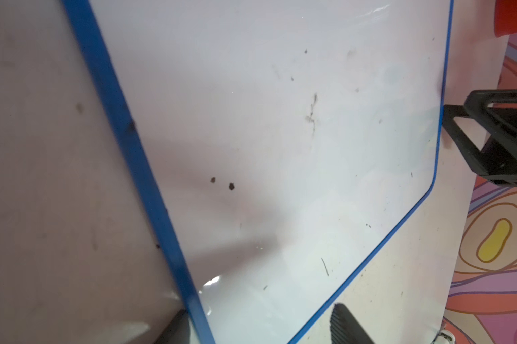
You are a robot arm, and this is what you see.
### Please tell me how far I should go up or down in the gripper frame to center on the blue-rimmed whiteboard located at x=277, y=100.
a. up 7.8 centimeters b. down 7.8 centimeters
a

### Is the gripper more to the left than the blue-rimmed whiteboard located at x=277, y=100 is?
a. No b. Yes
b

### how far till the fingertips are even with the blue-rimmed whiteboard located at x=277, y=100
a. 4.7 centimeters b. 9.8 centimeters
a

